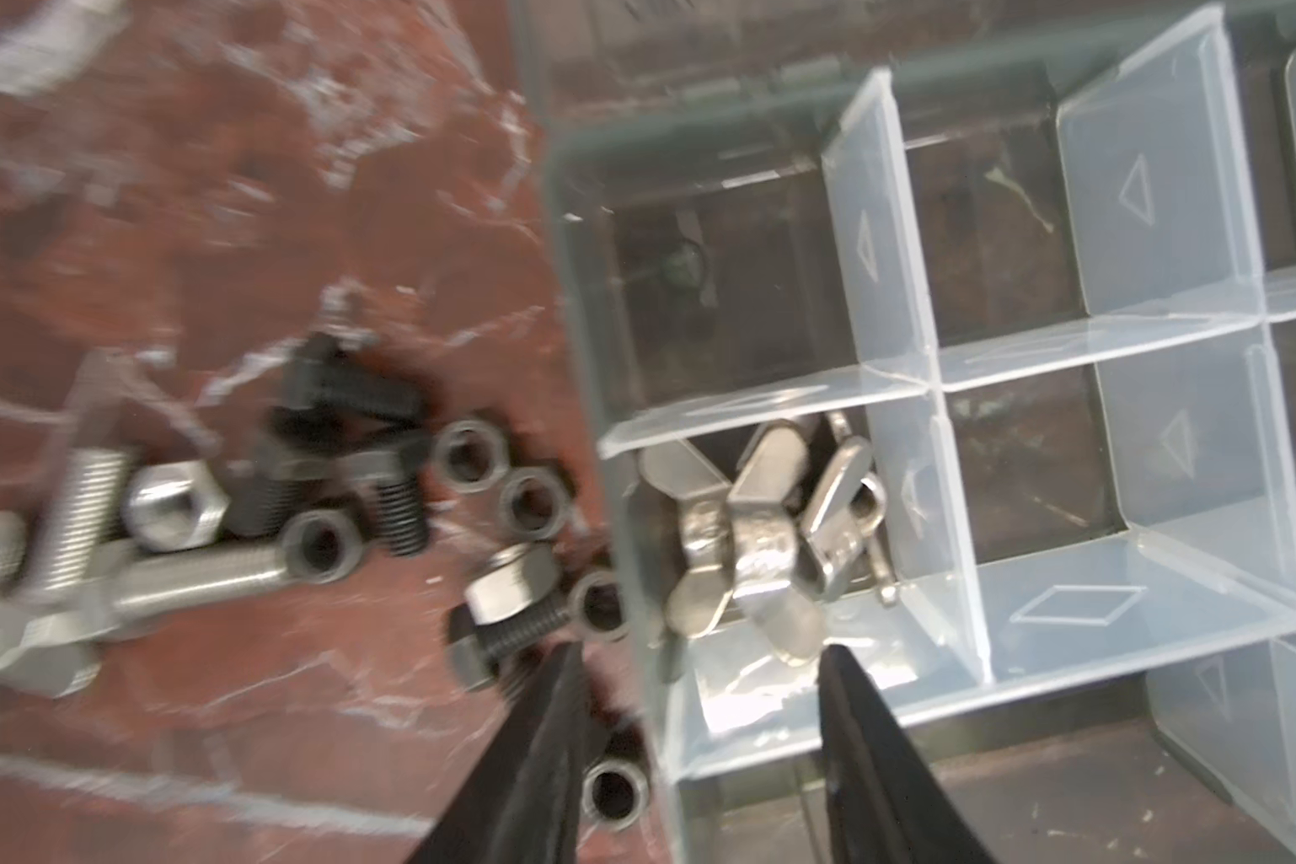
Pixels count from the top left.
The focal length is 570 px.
Where would you grab the black screw seen at (x=322, y=381), its left or right side, to pull it in toward the middle of the image? right
Would rotating the camera to the left push the black screw seen at (x=322, y=381) further from the centre of view? no
Assuming x increases rightward, does the silver nut seen at (x=176, y=503) have a larger x-coordinate than the image's centre pixel? no
